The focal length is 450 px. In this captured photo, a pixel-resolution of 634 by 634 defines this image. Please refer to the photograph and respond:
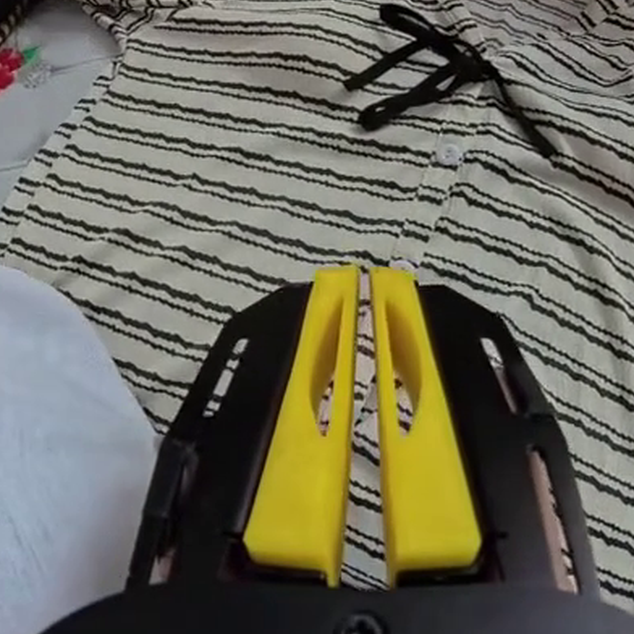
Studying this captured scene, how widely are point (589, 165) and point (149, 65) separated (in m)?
0.374

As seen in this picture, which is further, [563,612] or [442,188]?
[442,188]

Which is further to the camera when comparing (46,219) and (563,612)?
(46,219)

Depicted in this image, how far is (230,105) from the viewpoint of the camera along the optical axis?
0.333 meters

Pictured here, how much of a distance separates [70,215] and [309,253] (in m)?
0.192

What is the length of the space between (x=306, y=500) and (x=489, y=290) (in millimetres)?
250

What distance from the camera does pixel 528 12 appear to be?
0.340 metres

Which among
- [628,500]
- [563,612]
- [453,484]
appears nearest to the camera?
[563,612]

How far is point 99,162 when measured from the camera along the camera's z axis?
0.331m

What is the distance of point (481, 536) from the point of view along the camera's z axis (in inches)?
2.39

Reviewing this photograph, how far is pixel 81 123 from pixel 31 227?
10.0cm

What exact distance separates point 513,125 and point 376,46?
126mm

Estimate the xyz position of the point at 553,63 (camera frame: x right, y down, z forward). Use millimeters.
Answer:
(198, -209, 308)

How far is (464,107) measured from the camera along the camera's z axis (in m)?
0.305

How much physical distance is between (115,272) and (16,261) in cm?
9.4

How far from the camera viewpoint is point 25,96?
361 millimetres

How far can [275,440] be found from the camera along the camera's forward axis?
7.7 cm

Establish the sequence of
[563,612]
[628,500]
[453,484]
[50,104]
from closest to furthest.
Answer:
[563,612]
[453,484]
[628,500]
[50,104]

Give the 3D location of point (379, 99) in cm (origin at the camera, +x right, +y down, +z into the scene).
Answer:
(4.6, -16.4, 31.4)

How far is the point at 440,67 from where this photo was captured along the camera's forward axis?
31.4 cm

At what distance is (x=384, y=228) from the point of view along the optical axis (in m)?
0.299

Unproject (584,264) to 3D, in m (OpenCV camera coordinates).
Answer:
(0.186, -0.034, 0.278)

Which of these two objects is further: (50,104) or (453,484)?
(50,104)
